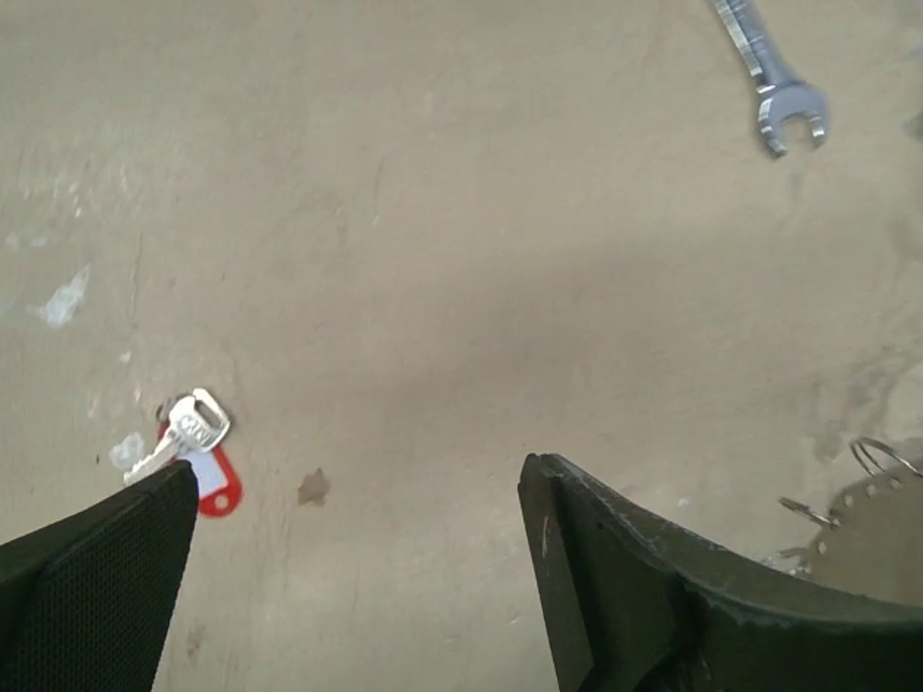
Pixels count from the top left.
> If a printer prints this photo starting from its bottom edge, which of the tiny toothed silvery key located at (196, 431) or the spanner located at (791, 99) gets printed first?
the tiny toothed silvery key
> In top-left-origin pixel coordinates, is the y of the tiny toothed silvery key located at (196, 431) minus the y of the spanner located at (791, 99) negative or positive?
positive
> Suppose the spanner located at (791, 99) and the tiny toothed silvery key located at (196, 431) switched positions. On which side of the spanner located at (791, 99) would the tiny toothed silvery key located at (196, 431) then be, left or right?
right
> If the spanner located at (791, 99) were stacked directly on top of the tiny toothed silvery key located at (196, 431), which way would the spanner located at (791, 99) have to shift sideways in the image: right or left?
left
